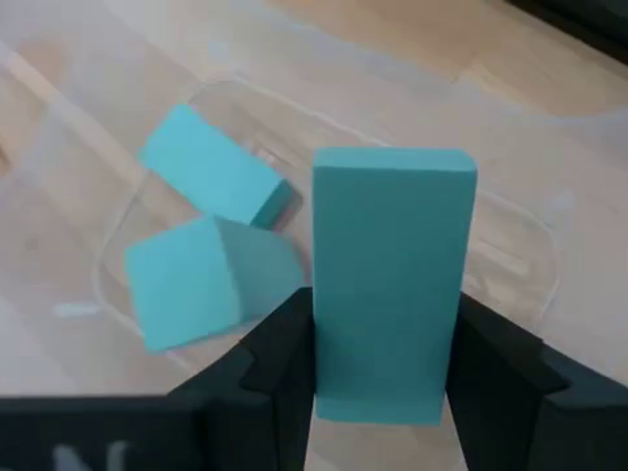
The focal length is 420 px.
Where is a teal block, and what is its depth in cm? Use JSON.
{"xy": [224, 181], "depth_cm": 16.6}
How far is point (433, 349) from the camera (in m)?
0.088
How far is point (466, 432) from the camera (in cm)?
7.8
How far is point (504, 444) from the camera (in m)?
0.064
